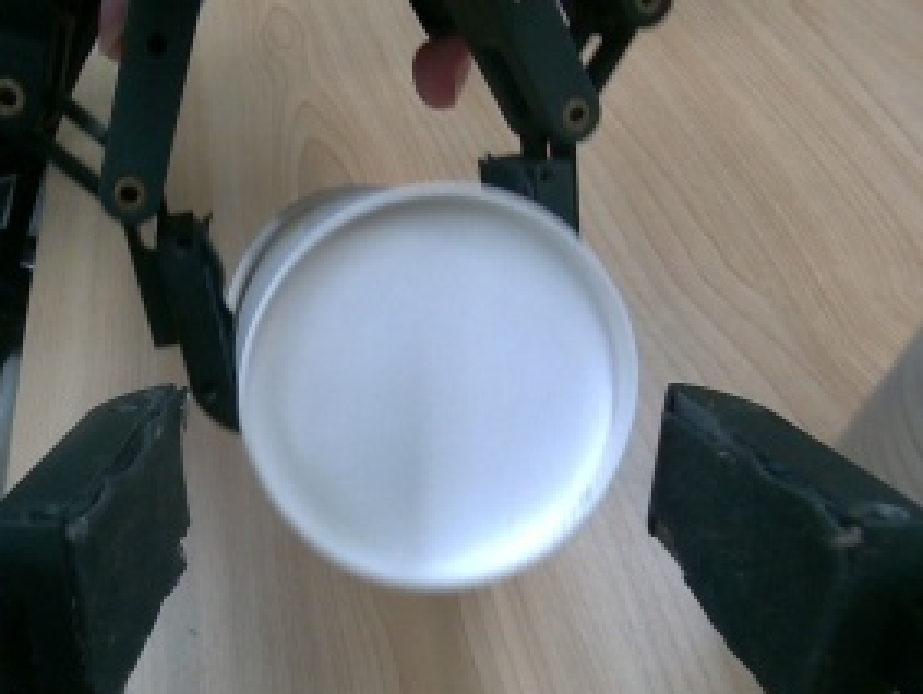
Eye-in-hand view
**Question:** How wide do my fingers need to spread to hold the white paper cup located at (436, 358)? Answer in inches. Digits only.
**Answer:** 2.5

